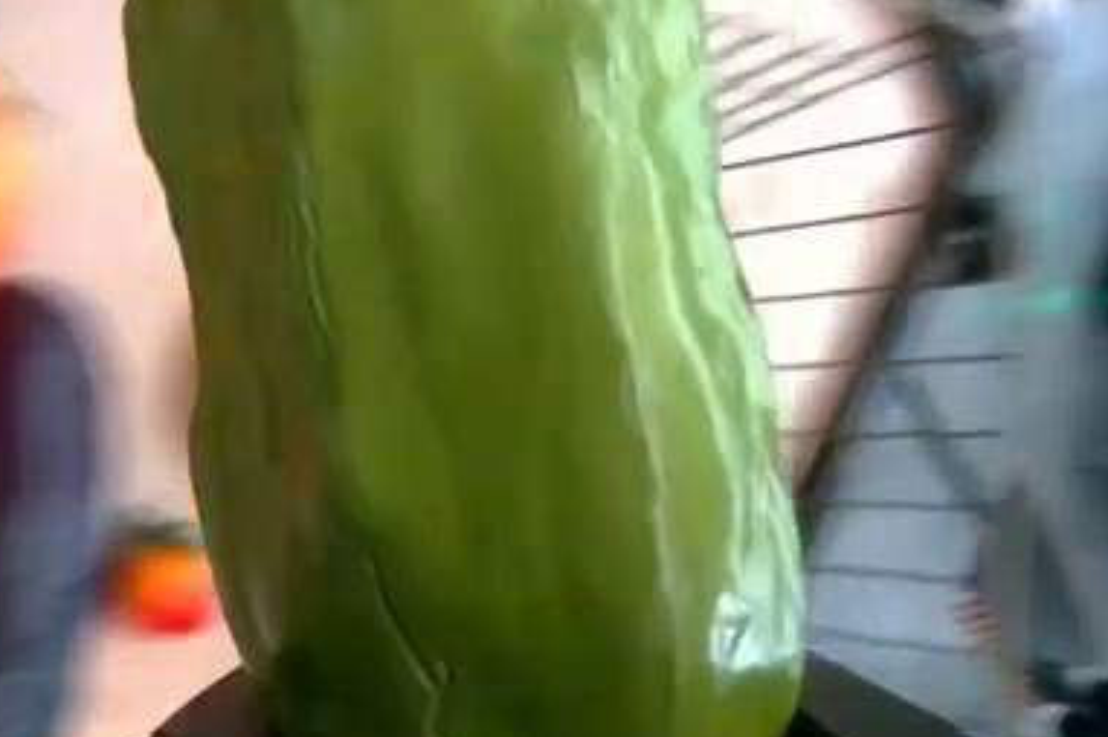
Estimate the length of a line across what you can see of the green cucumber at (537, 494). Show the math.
Real span: about 4.6 cm
Opposite edges: (213, 546), (780, 456)
Span in the image = sqrt((780 - 213)^2 + (546 - 456)^2) = 574 px
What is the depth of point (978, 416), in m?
2.398
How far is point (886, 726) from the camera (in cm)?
7.7
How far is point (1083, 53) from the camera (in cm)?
254.5
